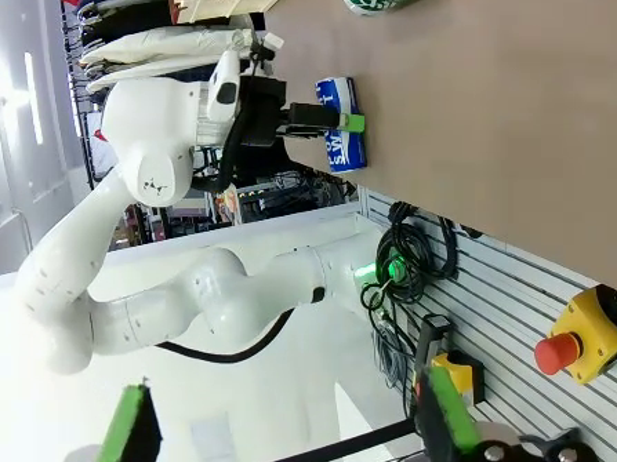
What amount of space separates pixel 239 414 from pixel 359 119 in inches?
66.80

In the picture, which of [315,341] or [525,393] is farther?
[315,341]

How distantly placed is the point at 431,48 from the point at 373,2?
0.077 m

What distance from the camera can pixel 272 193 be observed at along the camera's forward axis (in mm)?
3853

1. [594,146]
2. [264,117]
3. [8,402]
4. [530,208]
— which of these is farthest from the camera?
[8,402]

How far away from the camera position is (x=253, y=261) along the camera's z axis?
210.2cm

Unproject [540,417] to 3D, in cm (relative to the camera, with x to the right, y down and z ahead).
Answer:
(32.7, 26.1, 61.5)

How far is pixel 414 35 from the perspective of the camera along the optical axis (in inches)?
19.50

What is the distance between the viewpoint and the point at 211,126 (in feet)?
1.997

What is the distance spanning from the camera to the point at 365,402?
44.70 inches

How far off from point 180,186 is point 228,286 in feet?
1.030

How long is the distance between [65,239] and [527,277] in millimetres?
674

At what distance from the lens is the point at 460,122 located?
1.498 ft

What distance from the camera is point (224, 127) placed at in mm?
617

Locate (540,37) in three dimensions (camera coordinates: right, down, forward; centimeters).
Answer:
(17.3, -14.4, 32.4)

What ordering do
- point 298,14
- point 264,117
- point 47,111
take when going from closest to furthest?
point 264,117 < point 298,14 < point 47,111

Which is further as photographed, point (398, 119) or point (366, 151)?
point (366, 151)

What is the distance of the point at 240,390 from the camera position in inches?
79.07

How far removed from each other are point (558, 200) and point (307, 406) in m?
1.921

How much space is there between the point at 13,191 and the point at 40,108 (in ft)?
5.703

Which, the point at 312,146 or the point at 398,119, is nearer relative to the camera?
the point at 398,119

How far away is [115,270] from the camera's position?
1902 mm

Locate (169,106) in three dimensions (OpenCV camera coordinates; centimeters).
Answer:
(-17.4, -15.6, 59.6)
